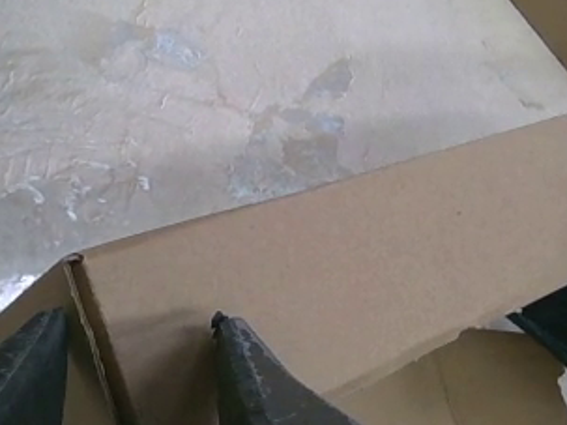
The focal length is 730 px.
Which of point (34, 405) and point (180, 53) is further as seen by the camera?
point (180, 53)

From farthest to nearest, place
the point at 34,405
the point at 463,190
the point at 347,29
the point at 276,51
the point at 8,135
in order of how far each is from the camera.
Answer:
the point at 347,29, the point at 276,51, the point at 8,135, the point at 463,190, the point at 34,405

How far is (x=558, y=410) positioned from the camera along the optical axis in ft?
1.01

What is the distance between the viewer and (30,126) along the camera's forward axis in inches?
9.25

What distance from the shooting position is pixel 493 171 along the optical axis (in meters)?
0.22

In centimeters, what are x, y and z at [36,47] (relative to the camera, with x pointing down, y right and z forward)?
(-5.7, -8.5, 24.3)

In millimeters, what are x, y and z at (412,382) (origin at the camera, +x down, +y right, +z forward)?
(69, 51, 304)

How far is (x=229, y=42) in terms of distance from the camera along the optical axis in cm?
29.4

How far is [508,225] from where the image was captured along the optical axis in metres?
0.21

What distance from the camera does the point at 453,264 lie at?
19.6 cm

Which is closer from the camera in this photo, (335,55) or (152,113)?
(152,113)

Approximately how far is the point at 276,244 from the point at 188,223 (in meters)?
0.02

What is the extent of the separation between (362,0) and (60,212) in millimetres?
184

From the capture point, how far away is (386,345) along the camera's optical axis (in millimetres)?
174

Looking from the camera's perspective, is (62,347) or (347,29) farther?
(347,29)

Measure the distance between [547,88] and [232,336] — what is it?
0.33 metres

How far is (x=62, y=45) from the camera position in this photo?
0.818 ft

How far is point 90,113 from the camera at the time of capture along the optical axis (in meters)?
0.25

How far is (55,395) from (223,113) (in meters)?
0.17

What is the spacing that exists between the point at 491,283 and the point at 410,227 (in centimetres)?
2.9

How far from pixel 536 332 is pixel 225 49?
15.4cm

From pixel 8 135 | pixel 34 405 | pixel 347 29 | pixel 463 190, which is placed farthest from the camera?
pixel 347 29

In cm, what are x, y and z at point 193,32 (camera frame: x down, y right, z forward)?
(-7.1, -3.5, 28.4)
